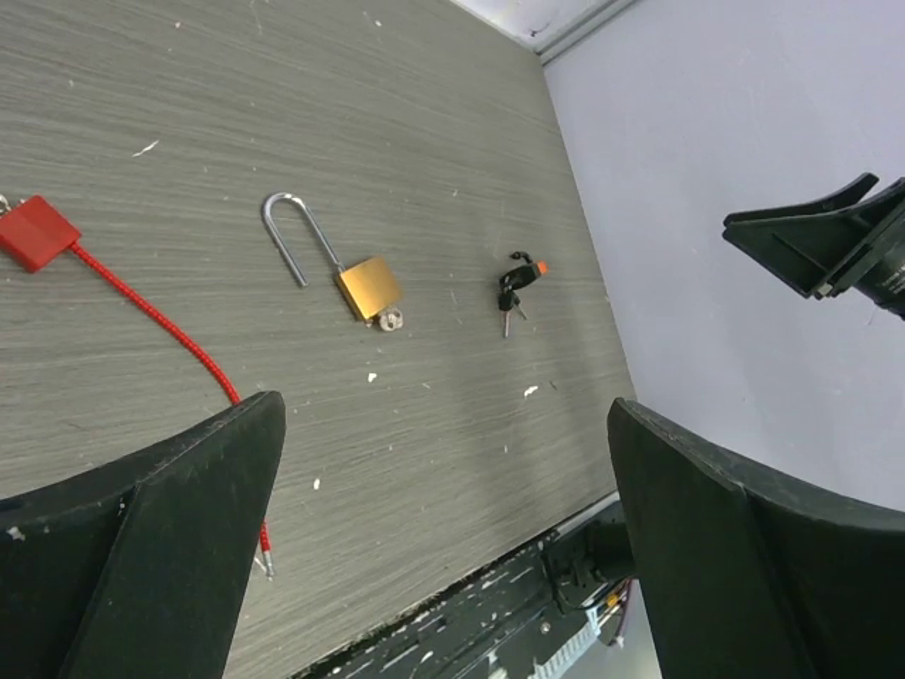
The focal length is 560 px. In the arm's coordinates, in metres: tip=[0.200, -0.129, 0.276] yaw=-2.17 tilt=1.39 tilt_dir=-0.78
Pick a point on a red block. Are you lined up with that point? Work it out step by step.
Red block: at (36, 232)
Spot straight below the gripper: (118, 504)
Gap right in the picture ≈ -0.083 m
Gap up in the picture ≈ 0.136 m
Picture right, in the arm's axes = (cos(yaw), sin(yaw)) = (cos(-2.17), sin(-2.17)) = (-0.564, -0.826)
Picture up, in the arm's axes = (-sin(yaw), cos(yaw)) = (0.826, -0.564)
Move = gap right * picture right + gap up * picture up = -0.083 * (-0.564, -0.826) + 0.136 * (0.826, -0.564) = (0.159, -0.008) m
Target = tip + move = (0.200, -0.129) + (0.159, -0.008) = (0.359, -0.137) m
Distance to move = sqrt(0.159^2 + (-0.008)^2) = 0.159 m
Lined up (within 0.02 m)? 0.159 >= 0.02, so no
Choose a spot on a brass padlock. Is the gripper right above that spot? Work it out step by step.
Brass padlock: at (369, 286)
Spot straight below the gripper: (118, 504)
Gap right in the picture ≈ 0.149 m
Gap up in the picture ≈ 0.202 m
Picture right, in the arm's axes = (cos(yaw), sin(yaw)) = (cos(-2.17), sin(-2.17)) = (-0.564, -0.826)
Picture up, in the arm's axes = (-sin(yaw), cos(yaw)) = (0.826, -0.564)
Move = gap right * picture right + gap up * picture up = 0.149 * (-0.564, -0.826) + 0.202 * (0.826, -0.564) = (0.083, -0.237) m
Target = tip + move = (0.200, -0.129) + (0.083, -0.237) = (0.283, -0.366) m
Distance to move = sqrt(0.083^2 + (-0.237)^2) = 0.251 m
Lined up (within 0.02 m)? 0.251 >= 0.02, so no
